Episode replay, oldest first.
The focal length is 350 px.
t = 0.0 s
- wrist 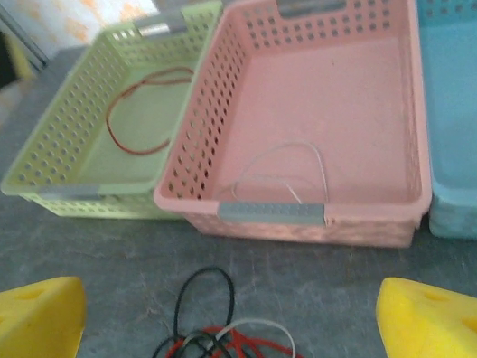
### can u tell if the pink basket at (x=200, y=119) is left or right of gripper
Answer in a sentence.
Relative to the gripper, the pink basket at (x=200, y=119) is on the left.

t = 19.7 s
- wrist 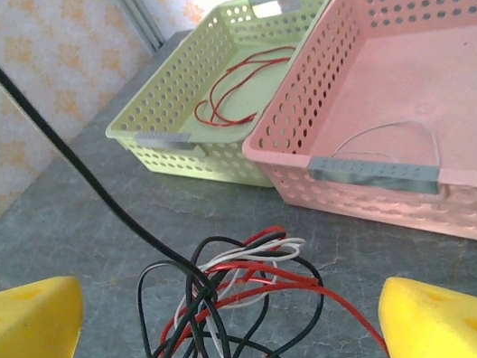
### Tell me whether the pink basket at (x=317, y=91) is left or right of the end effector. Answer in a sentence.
Relative to my fingers, the pink basket at (x=317, y=91) is on my right.

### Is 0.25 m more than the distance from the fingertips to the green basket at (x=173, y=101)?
No.

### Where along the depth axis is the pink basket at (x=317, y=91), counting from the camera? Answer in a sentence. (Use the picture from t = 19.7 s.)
The image puts the pink basket at (x=317, y=91) at a depth of 0.372 m.

